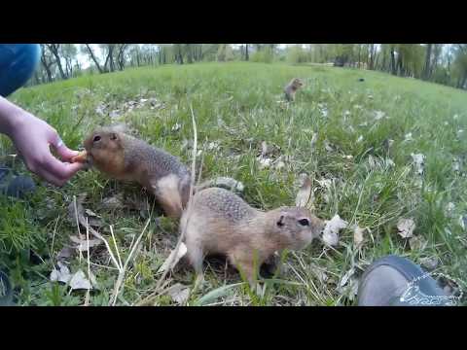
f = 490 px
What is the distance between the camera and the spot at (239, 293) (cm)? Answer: 57.3 cm
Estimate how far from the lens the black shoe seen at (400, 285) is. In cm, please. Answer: 54.5 cm
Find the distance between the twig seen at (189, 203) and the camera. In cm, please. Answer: 67.7 cm
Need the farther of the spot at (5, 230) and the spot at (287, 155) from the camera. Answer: the spot at (287, 155)
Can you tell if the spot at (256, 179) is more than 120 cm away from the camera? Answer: nope
